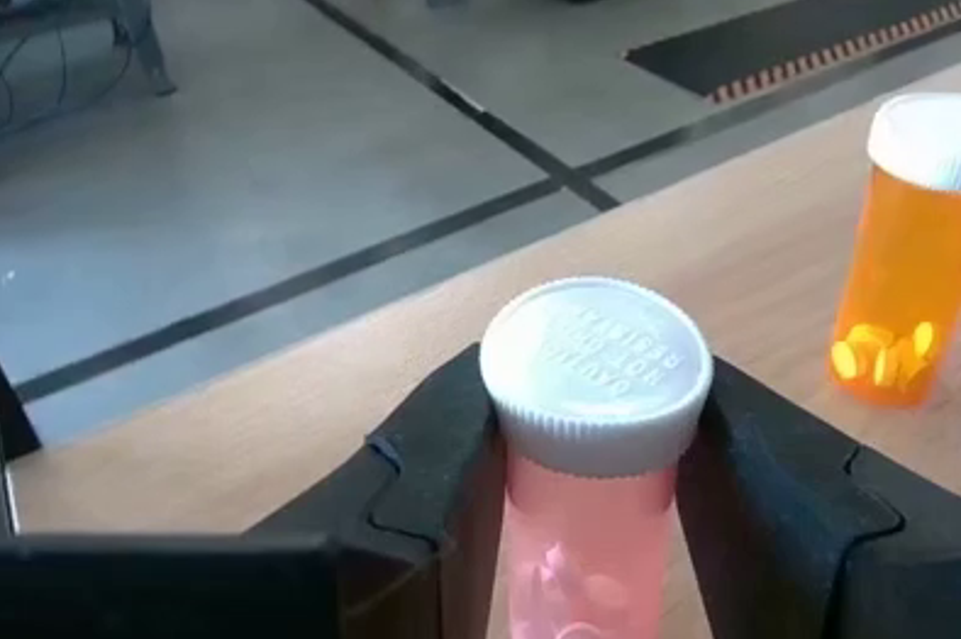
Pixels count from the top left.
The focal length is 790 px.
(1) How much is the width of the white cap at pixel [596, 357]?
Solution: 2.6 cm
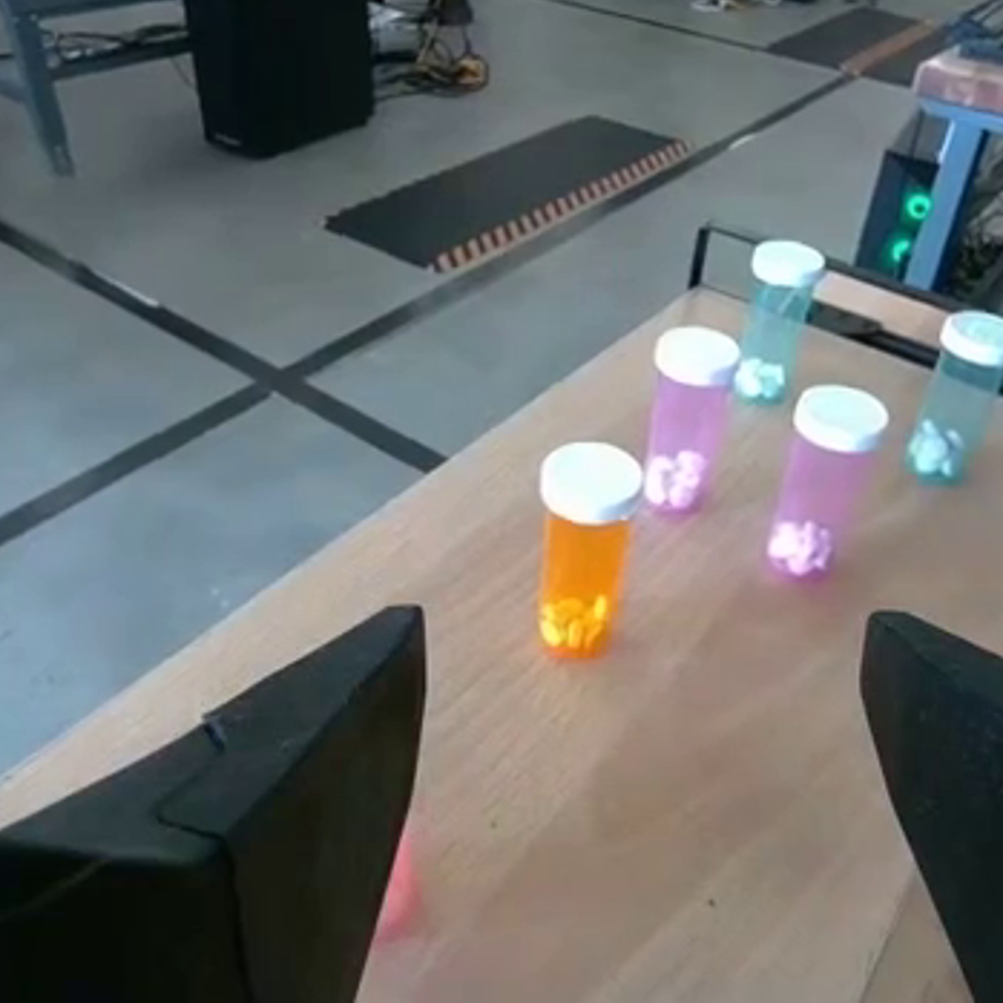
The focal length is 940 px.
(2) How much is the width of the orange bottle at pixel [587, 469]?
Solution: 2.1 cm
